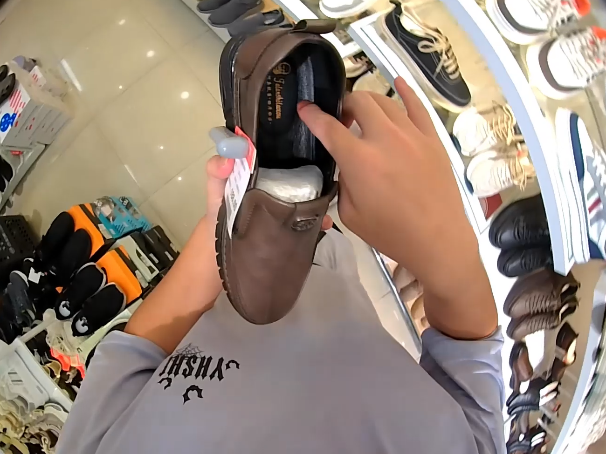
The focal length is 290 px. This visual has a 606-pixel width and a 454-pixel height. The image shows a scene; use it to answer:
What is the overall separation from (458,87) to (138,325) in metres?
0.772

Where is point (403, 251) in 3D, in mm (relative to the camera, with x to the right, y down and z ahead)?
(64, 14, 174)

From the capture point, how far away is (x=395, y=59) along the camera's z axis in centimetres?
56.6

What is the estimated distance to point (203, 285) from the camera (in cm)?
30.1

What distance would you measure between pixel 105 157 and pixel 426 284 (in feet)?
5.602

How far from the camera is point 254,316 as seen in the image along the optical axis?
25.5 centimetres

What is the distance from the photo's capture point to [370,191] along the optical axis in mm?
168

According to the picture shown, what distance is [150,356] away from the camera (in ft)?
0.849

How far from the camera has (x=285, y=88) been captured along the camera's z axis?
210 mm

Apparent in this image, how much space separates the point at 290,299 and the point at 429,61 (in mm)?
587

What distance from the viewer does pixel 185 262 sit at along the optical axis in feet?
0.964

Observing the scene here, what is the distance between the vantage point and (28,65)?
887 mm

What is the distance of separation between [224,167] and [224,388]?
0.176 metres

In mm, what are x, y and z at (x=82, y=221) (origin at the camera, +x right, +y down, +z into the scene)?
(-753, -36, 775)

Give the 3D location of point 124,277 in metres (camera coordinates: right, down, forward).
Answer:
(-0.600, 0.169, 0.825)

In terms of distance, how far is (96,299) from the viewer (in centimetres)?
77.6

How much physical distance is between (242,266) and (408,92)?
7.65 inches

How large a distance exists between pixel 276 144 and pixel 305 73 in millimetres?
66
